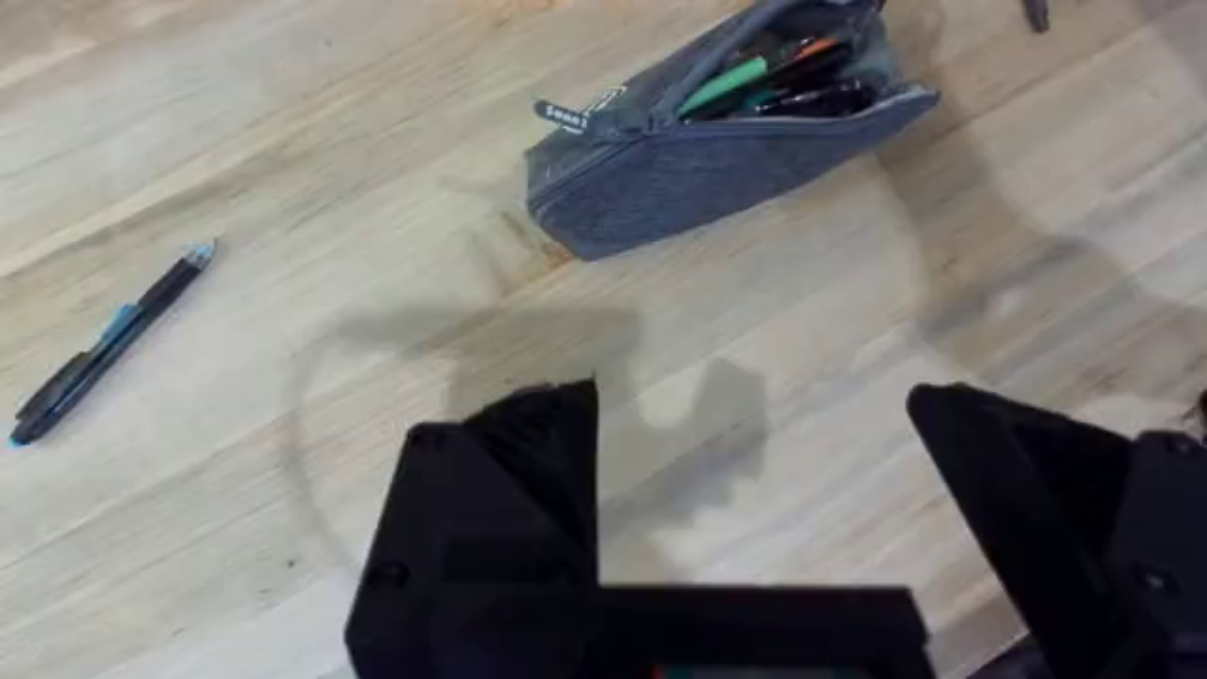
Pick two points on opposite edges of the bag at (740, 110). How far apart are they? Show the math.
Physical size: about 23.8 cm
Edges: (528, 208), (886, 44)
Apparent size = sqrt((886 - 528)^2 + (208 - 44)^2) = 394 px
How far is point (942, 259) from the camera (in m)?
0.452
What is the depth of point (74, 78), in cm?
37.8
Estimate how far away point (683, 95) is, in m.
0.332
